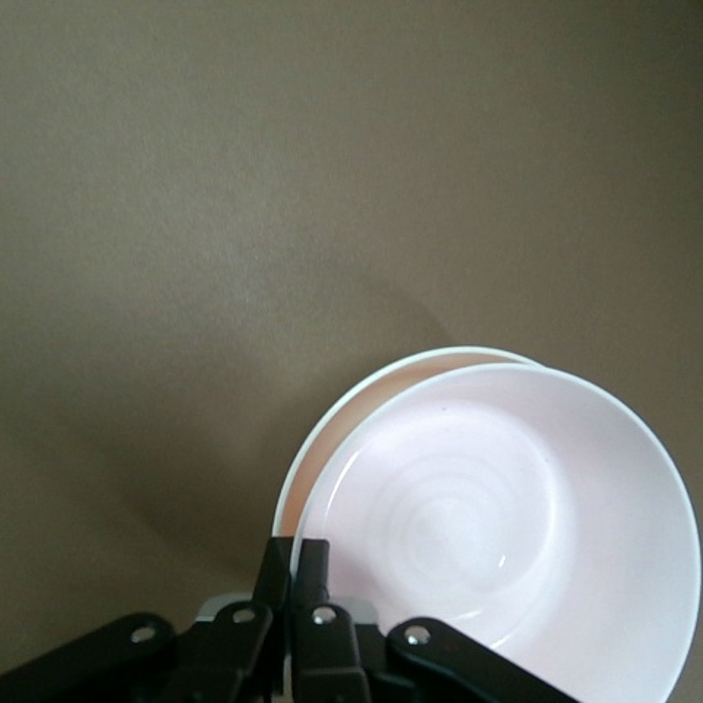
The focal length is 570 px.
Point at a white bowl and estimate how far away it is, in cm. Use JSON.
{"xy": [501, 501], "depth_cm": 19.2}
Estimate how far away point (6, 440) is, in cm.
18.1
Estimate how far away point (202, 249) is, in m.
0.19
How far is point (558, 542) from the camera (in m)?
0.19
